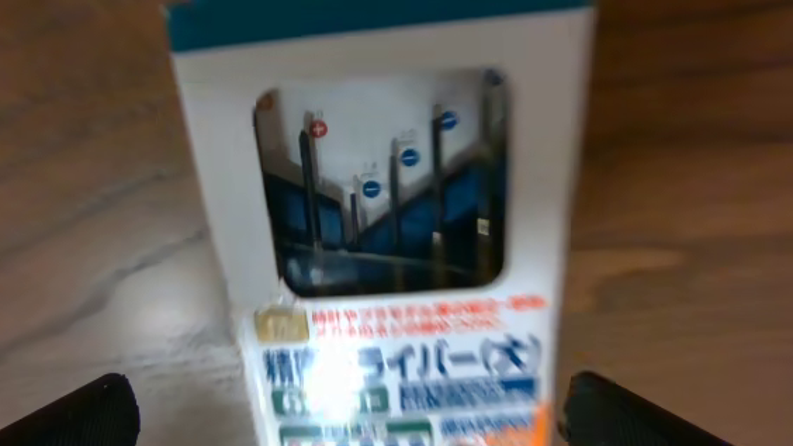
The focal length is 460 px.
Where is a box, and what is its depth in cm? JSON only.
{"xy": [384, 104], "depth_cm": 10.1}
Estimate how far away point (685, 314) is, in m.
0.13
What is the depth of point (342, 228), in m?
0.11
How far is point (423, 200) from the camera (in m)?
0.11
